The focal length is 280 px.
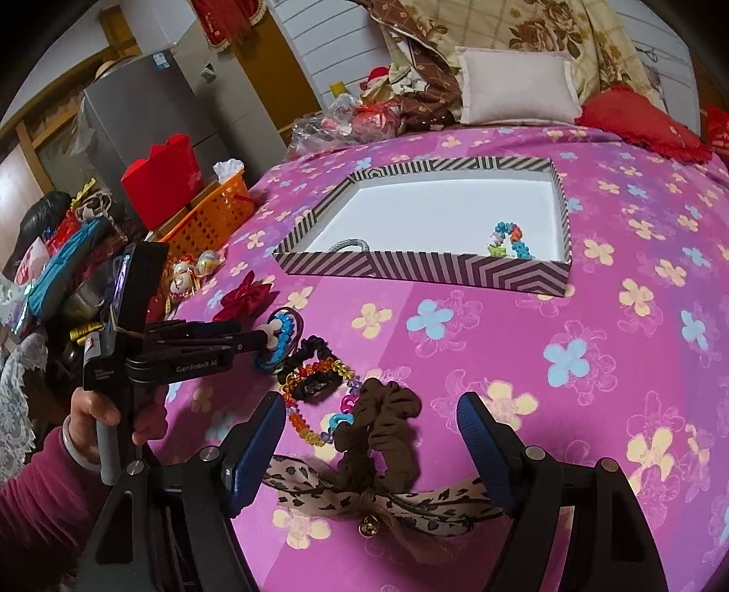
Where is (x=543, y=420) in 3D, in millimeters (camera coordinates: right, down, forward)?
(110, 61, 143)

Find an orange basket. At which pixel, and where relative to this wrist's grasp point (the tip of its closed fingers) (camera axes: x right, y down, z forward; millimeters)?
(214, 214), offset (-358, -292, 423)

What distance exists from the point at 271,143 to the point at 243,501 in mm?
1774

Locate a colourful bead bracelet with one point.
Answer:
(508,239)

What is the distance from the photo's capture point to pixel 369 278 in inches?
11.51

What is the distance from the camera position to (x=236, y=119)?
124.7cm

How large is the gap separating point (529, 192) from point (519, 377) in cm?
26.4

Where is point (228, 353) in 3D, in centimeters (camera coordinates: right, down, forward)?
(-10.6, 2.3, 19.6)

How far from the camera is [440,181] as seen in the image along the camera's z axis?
379 millimetres

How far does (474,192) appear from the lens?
1.081ft

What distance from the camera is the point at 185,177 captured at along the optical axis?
48.7cm

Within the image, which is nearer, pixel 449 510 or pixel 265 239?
pixel 449 510

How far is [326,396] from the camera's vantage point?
218 millimetres

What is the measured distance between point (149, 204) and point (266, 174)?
0.449 metres

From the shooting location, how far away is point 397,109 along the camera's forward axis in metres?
0.777

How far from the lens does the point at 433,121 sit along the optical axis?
28.59 inches

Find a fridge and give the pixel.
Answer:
[136, 118]

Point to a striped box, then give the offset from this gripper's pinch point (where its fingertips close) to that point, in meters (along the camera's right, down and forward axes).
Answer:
(423, 266), offset (0.049, -0.086, 0.110)

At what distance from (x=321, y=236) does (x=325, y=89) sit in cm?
114.6

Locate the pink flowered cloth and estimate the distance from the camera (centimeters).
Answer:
[592, 341], 15.7 centimeters

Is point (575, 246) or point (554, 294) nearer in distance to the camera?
point (554, 294)

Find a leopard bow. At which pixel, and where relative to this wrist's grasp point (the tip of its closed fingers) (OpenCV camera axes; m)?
[387, 437], offset (0.011, 0.030, 0.026)

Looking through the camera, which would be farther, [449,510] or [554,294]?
[554,294]
